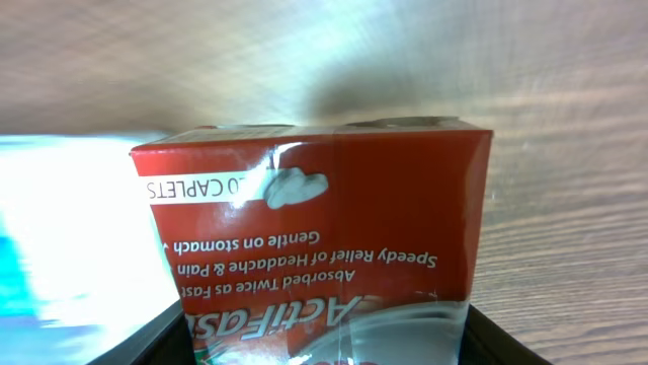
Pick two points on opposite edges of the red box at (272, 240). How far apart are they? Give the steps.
Real span ≈ 5.6 cm
Opposite edges: (161, 240), (478, 240)
Apparent span = 478 - 161 = 317 px
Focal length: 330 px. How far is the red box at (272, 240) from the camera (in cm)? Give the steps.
Depth = focal length · real span / apparent span = 330 · 5.6 / 317 = 5.8 cm
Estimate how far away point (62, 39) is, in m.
0.194
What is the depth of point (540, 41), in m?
0.169
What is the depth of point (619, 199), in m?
0.189
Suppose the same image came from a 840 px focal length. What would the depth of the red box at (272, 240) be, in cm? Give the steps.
Depth = focal length · real span / apparent span = 840 · 5.6 / 317 = 14.8 cm
